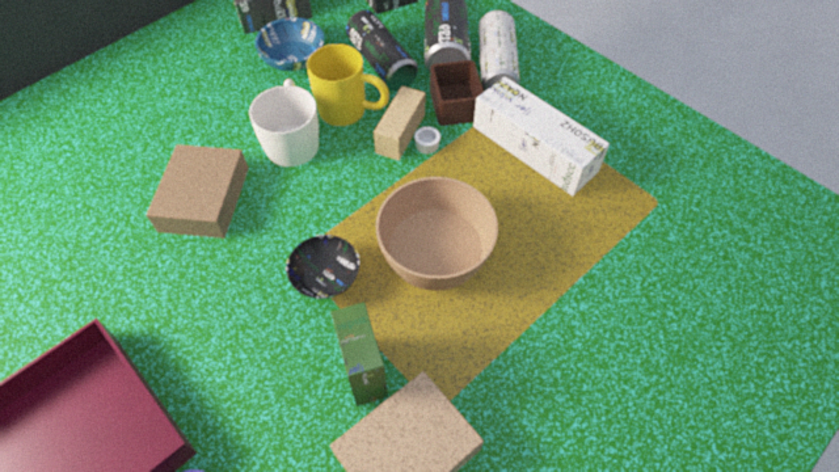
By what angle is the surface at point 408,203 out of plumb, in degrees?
15 deg

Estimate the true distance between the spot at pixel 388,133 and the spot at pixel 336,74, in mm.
140 mm

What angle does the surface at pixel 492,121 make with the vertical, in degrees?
0 deg

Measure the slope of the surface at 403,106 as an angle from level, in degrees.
0 deg

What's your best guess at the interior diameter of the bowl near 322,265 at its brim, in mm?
81 mm

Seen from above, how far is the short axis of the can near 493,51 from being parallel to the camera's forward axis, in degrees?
89 deg

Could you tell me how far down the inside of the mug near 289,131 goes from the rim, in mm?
67 mm

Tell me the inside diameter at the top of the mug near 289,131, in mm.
80 mm

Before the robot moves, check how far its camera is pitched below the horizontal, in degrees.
57 deg

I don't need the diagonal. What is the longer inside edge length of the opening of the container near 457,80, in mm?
69 mm

